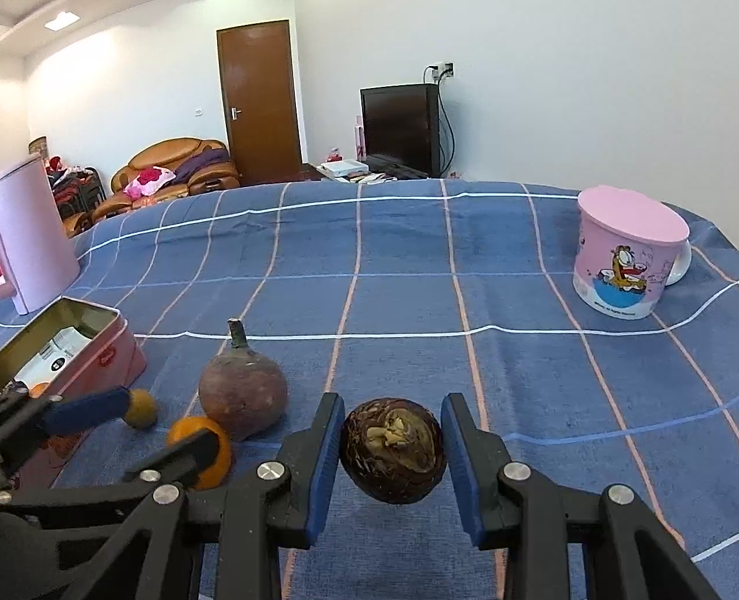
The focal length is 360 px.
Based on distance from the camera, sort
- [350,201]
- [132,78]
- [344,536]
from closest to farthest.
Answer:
1. [344,536]
2. [350,201]
3. [132,78]

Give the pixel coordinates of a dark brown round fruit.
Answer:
(393, 458)

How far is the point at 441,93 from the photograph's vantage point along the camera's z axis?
58.02 inches

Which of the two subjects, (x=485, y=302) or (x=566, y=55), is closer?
(x=485, y=302)

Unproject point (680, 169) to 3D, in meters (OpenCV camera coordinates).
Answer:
(0.788, -0.348, 0.604)

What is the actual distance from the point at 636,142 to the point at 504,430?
3.279 ft

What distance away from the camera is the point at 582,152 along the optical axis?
2.965 ft

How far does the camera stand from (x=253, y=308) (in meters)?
0.29

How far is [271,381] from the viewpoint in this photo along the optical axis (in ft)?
0.58

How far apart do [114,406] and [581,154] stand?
122.3 centimetres

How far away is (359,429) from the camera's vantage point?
104 millimetres

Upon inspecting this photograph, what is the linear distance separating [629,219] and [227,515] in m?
0.29

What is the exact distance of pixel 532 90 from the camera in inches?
39.06

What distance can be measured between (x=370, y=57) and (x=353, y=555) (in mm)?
2538

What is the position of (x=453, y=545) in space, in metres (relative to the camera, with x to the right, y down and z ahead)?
(0.034, 0.103, 0.120)

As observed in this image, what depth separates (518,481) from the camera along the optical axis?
6.6cm

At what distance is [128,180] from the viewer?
2915 mm

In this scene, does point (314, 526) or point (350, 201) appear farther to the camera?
point (350, 201)
